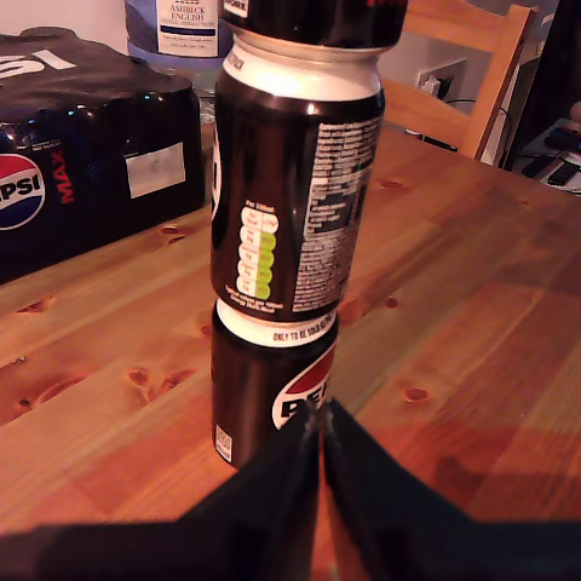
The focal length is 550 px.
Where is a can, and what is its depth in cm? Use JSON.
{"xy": [270, 368], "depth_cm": 25.6}
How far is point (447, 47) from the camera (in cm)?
147.7
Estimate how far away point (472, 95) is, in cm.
171.3
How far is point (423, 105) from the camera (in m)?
0.843
